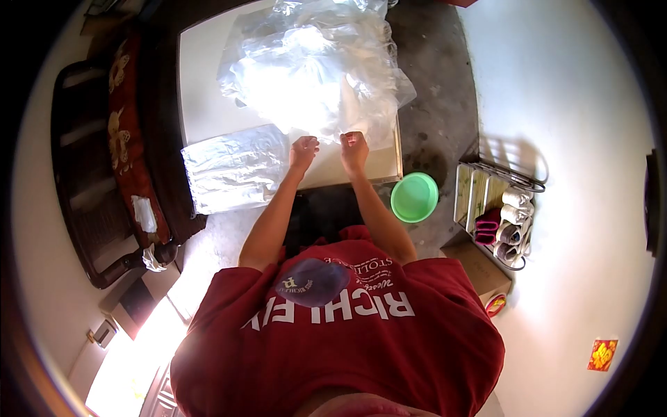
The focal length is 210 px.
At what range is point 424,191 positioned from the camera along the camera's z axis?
4.371 feet

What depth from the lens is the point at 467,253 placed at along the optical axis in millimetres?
1331

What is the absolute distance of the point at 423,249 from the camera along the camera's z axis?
1543mm

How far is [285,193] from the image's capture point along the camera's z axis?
45.1cm

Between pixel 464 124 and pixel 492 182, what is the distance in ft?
1.727

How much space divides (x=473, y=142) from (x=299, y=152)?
135.7cm

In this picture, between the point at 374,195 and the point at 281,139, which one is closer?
the point at 374,195

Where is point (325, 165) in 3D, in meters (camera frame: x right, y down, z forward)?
(-0.030, -0.127, 0.698)

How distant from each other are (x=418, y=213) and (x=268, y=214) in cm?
117.9

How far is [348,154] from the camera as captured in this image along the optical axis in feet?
1.668

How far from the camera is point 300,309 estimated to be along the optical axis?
0.812ft

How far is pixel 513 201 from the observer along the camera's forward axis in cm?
74.7

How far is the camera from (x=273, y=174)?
719 millimetres

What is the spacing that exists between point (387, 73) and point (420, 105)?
860mm

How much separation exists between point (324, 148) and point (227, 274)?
49.9cm

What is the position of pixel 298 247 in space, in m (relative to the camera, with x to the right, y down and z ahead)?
(-0.079, 0.096, 0.462)

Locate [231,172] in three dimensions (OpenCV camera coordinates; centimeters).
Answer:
(-37.3, -11.4, 70.3)

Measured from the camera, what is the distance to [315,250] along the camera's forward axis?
1.232ft

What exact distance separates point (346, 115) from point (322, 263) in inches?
16.73

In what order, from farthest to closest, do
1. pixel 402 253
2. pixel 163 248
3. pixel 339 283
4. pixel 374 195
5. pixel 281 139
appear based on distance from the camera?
pixel 163 248 → pixel 281 139 → pixel 374 195 → pixel 402 253 → pixel 339 283

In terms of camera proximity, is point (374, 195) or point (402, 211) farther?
point (402, 211)

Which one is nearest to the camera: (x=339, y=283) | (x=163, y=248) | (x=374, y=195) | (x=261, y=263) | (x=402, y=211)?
(x=339, y=283)

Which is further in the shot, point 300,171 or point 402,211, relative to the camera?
point 402,211
